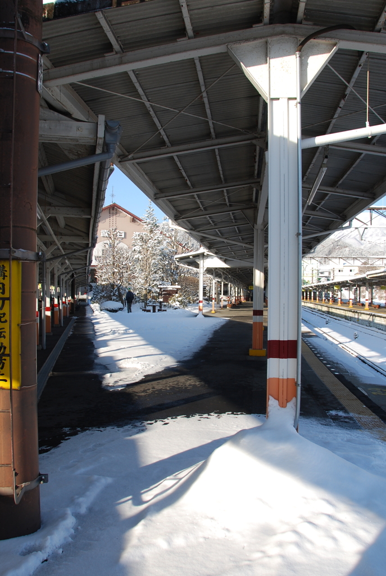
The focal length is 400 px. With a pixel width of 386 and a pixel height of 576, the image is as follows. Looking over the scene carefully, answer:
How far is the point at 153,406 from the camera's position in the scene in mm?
6477

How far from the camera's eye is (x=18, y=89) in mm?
2869

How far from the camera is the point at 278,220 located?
5.00 meters

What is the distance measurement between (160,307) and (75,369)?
22.4 meters

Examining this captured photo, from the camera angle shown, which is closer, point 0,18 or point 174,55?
point 0,18

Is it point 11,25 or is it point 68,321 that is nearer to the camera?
point 11,25

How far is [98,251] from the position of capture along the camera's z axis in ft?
248

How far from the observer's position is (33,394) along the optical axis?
2.97m

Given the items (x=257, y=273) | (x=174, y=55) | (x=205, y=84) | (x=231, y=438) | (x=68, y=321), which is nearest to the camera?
(x=231, y=438)

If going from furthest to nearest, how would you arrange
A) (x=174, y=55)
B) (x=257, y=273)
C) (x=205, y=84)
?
1. (x=257, y=273)
2. (x=205, y=84)
3. (x=174, y=55)

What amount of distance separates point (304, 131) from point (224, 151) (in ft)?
5.93

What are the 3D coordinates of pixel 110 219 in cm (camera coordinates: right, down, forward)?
(-1600, -1342, 7831)

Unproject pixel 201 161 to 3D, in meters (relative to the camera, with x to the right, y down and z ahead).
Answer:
(0.20, -2.96, 9.38)

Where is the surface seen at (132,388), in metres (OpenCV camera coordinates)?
(-1.15, 1.92, 7.66)

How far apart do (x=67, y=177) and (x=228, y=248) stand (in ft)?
52.7

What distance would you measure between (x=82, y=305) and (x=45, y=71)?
5436 centimetres

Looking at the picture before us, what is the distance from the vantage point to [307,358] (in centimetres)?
1147

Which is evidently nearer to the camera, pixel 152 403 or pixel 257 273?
pixel 152 403

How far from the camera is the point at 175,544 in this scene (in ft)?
8.80

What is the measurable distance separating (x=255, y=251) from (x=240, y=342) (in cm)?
391

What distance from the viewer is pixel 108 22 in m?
4.68

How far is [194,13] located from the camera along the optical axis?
4.76 meters

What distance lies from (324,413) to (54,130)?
219 inches
